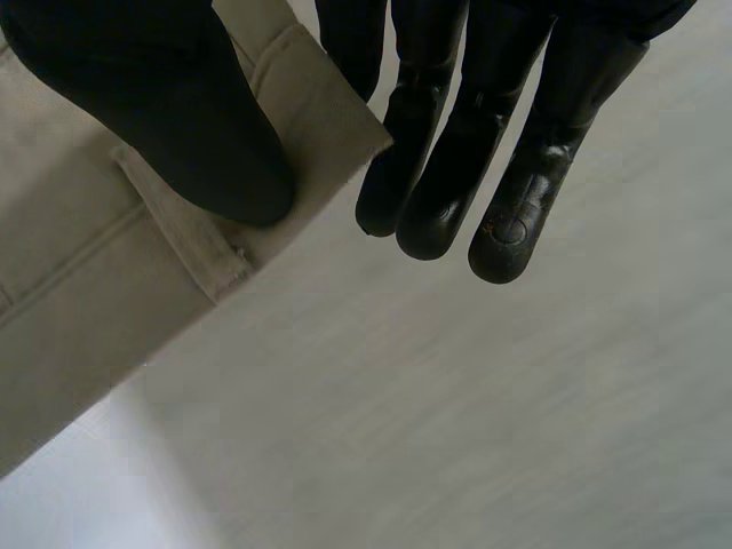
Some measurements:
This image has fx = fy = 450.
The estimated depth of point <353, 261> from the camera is 0.597 m.
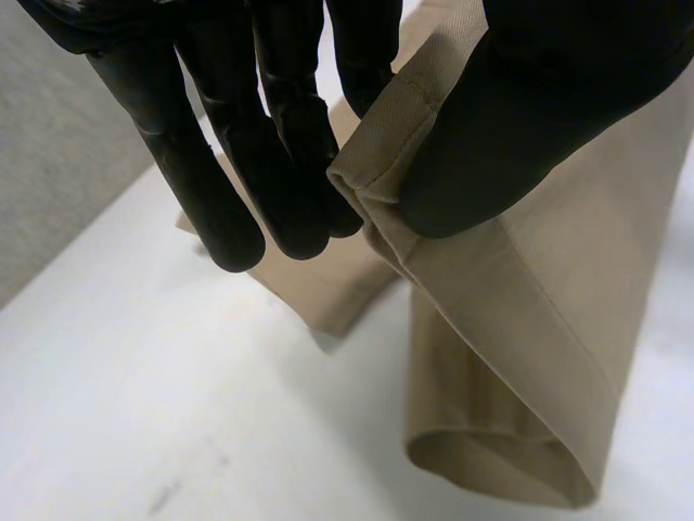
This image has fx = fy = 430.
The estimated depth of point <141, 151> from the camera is 0.731 m.
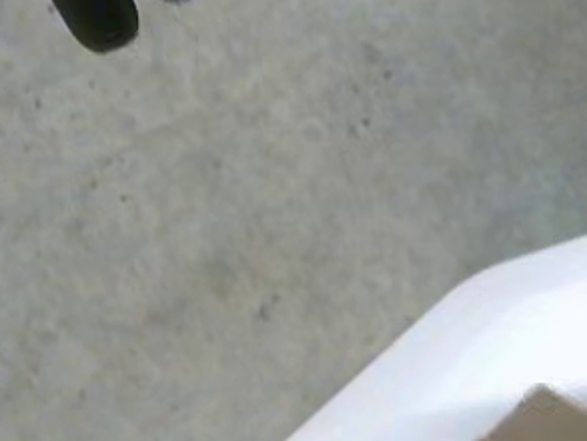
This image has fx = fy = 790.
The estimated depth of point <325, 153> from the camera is 0.836 m.
